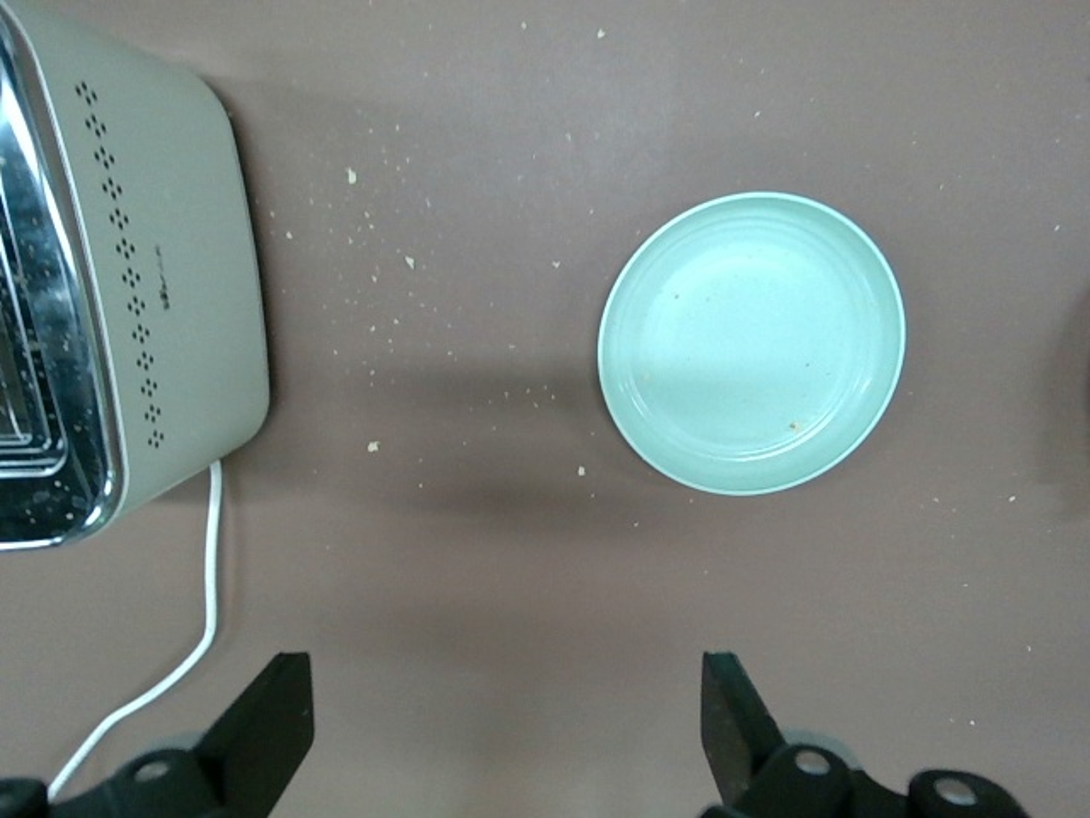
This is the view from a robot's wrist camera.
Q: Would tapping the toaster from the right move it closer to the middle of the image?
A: no
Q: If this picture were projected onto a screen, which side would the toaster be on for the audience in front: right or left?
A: left
